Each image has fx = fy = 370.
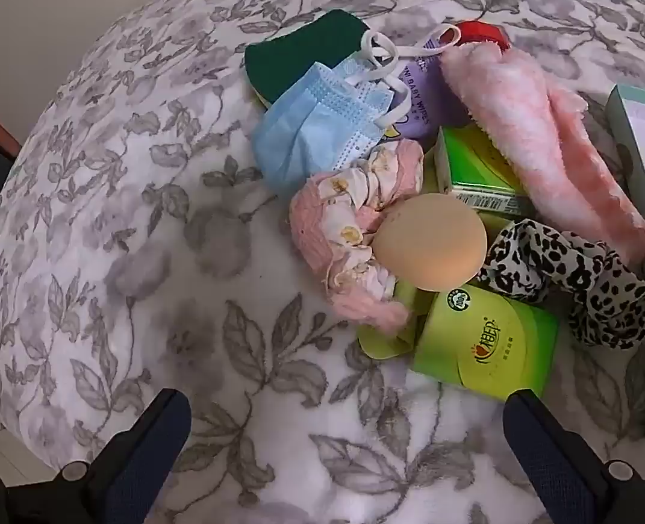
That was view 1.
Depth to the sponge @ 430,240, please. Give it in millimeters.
158
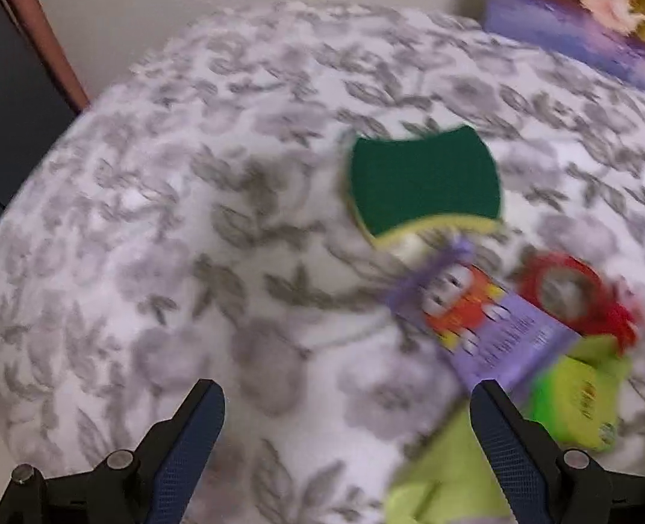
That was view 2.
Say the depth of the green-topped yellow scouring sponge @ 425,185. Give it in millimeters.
226
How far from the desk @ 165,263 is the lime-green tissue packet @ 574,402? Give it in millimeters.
291
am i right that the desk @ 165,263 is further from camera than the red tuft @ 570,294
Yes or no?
yes
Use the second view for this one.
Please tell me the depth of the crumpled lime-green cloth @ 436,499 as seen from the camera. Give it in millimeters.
157
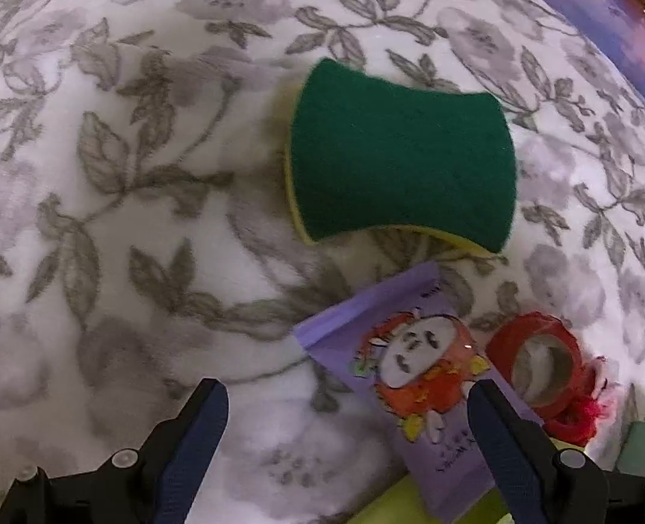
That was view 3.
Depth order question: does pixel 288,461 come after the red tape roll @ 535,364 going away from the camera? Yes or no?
no
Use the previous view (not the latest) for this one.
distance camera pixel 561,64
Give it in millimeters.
328
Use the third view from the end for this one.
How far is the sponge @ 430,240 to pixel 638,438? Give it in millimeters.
163
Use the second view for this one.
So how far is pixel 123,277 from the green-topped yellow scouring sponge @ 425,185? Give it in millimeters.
244
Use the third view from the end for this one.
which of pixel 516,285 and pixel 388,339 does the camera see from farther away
pixel 388,339
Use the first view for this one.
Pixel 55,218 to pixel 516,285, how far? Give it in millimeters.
418
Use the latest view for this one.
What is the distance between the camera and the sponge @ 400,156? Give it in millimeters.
138
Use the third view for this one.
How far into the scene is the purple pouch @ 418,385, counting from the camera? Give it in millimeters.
126
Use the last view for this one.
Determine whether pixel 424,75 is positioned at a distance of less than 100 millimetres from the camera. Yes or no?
no
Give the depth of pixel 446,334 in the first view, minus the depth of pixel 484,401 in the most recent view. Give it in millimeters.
64
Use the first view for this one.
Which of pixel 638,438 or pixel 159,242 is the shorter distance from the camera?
pixel 638,438
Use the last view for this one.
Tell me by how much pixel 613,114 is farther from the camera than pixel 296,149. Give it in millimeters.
99
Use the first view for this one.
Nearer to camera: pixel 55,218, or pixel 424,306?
pixel 424,306
